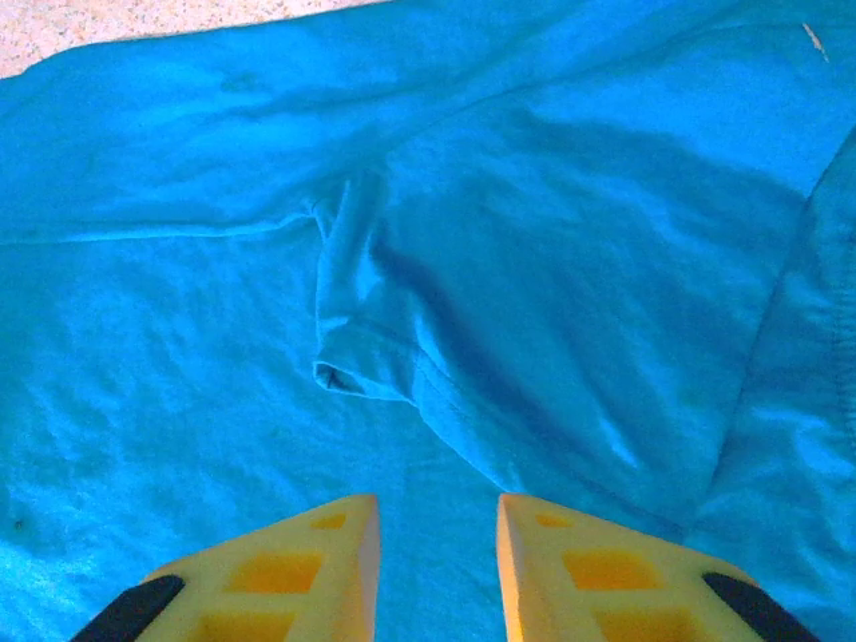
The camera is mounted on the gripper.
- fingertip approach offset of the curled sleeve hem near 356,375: 4.2 inches
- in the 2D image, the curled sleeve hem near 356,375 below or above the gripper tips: above
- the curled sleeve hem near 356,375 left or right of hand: left
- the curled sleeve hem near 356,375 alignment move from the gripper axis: left by 1.2 inches, down by 1.4 inches
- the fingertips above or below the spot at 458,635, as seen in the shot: above
